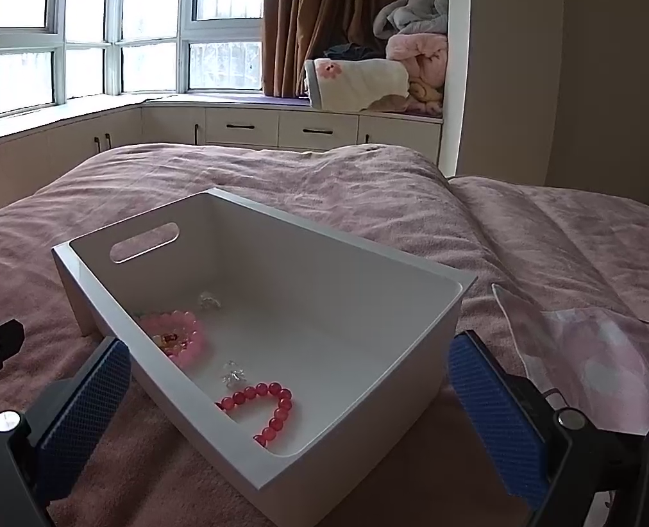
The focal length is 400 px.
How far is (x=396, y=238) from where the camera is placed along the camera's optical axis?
433 millimetres

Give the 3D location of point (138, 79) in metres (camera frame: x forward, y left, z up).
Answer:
(2.222, 1.242, 1.223)

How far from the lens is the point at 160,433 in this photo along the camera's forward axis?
248 mm

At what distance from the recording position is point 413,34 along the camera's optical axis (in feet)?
4.99

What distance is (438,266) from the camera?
0.833 ft

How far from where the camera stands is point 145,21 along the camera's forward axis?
2033 millimetres

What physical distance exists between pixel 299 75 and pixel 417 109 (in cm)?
68.5

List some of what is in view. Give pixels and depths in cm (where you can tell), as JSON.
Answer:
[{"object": "pink bead bracelet", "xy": [179, 335]}, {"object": "white plastic bin", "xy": [374, 445], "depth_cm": 20.4}, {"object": "red bead bracelet", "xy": [268, 405]}]

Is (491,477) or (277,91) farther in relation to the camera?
(277,91)

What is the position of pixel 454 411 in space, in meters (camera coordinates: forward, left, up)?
(0.265, -0.096, -0.109)

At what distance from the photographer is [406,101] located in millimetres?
1604

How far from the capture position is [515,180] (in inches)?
53.76

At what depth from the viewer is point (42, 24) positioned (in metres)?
1.45

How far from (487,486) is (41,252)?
545mm

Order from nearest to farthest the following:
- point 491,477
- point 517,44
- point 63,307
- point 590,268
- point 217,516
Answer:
1. point 217,516
2. point 491,477
3. point 63,307
4. point 590,268
5. point 517,44

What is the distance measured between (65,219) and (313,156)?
51.7cm

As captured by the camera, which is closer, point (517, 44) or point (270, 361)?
point (270, 361)

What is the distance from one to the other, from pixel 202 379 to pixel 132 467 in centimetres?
9.8
